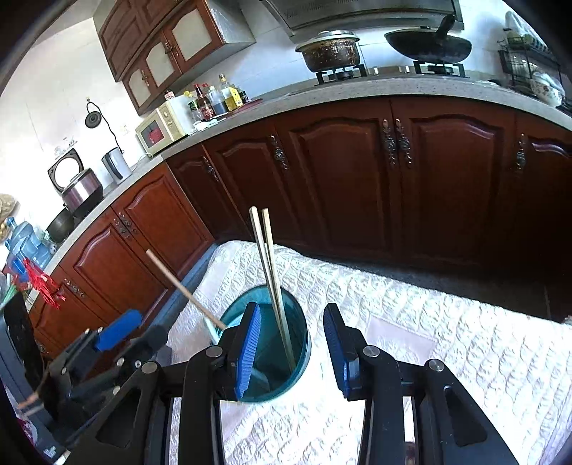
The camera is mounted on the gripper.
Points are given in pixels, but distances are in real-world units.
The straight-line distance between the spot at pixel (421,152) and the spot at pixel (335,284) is 505 millimetres.
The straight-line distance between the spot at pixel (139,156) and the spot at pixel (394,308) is 1850 millimetres.
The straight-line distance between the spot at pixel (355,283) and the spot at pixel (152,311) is 1277 millimetres.
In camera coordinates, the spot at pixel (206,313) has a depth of 225 millimetres.
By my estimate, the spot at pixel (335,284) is 309 millimetres from the camera.
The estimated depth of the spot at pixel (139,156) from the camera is 1297 millimetres.
